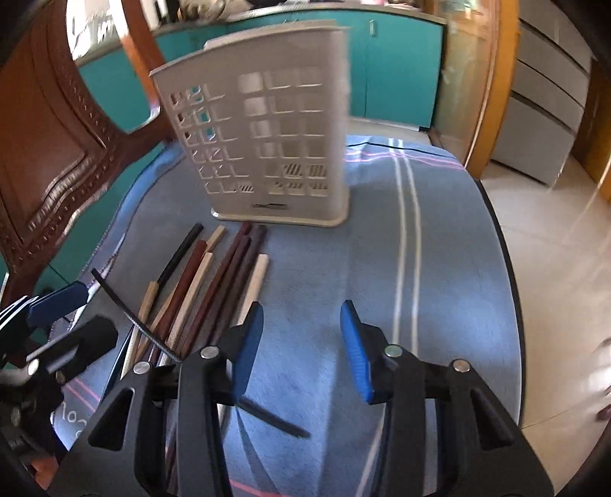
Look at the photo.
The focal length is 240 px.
Of the two, the point at (429, 412) and the holder at (264, 133), which is closest to the camera? point at (429, 412)
I want to know how far the chopsticks at (214, 290) is from the camera. Use millimeters. Digits only. 170
What's the depth to the point at (108, 261), in millimeters? Digits only. 196
the point at (293, 312) or the point at (244, 339) nearer to camera point at (244, 339)
